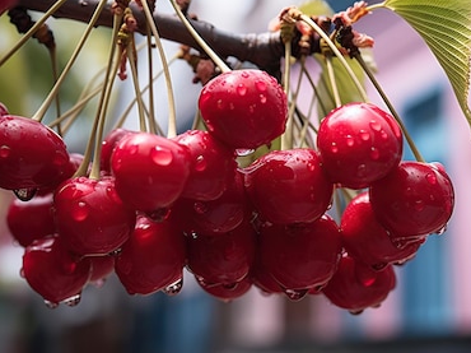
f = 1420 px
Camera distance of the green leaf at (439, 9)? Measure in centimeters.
38
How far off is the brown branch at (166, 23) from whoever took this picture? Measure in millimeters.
382
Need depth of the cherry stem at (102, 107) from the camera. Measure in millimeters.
351
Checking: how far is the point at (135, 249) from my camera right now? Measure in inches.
14
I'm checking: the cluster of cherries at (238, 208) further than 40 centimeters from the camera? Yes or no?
no
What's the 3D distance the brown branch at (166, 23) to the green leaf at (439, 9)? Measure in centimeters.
7
